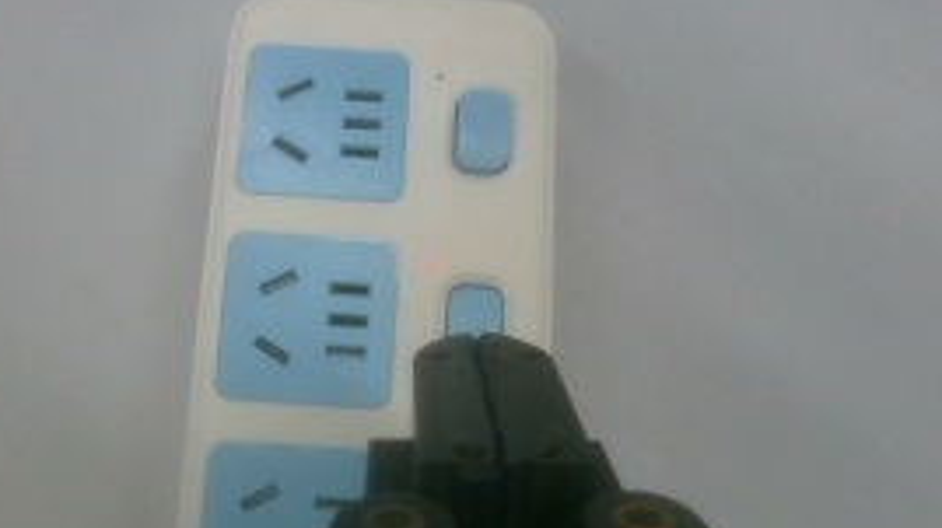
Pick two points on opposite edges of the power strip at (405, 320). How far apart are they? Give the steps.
True size ≈ 7.0 cm
Edge pixels: (200, 299), (548, 336)
Apparent size = √((548 − 200)² + (336 − 299)²) = 350 px
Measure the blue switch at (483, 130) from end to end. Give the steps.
True size ≈ 1.8 cm
Edge pixels: (483, 92), (483, 173)
Apparent size = 173 − 92 = 81 px
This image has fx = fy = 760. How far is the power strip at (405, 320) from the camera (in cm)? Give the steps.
Distance from the camera = focal length × true size / apparent size = 760 × 7.0 / 350 = 15.2 cm
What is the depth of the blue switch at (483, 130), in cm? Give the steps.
Distance from the camera = focal length × true size / apparent size = 760 × 1.8 / 81 = 16.9 cm
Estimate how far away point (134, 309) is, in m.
0.180
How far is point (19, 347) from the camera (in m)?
0.177
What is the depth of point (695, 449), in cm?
17.9
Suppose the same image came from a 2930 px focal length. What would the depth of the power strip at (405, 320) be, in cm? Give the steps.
Distance from the camera = focal length × true size / apparent size = 2930 × 7.0 / 350 = 58.6 cm
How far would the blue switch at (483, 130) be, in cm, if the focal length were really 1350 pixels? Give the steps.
Distance from the camera = focal length × true size / apparent size = 1350 × 1.8 / 81 = 30.0 cm
